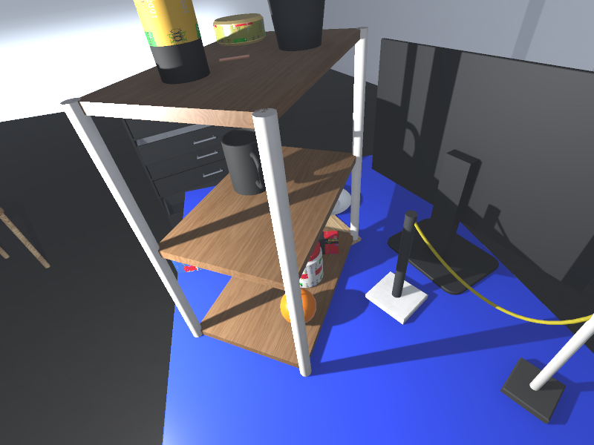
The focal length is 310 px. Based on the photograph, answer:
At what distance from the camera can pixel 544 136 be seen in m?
0.479

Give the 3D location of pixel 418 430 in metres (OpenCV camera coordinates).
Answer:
(0.196, 0.337, 0.504)

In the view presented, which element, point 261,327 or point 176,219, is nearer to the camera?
point 261,327

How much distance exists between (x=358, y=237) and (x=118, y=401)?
1.254m

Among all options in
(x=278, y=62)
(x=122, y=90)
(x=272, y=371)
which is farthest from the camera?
(x=272, y=371)

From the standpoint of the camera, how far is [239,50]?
19.20 inches

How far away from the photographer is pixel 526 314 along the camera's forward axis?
25.21 inches

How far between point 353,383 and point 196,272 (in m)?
0.470

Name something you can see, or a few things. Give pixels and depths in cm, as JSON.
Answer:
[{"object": "can", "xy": [239, 29], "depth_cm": 49.8}, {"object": "monitor", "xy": [491, 159], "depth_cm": 56.9}, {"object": "mug", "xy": [243, 161], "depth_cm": 55.6}]

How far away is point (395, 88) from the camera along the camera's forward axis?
696 mm

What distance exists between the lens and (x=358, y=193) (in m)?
0.748

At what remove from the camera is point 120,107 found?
33.3cm

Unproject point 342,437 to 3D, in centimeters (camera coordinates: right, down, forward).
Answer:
(7.4, 35.0, 50.5)

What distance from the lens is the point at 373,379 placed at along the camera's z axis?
570 millimetres

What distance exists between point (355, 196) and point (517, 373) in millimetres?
458

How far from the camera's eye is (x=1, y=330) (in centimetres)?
164.7

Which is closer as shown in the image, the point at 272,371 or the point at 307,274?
the point at 272,371

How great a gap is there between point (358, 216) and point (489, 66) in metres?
0.408
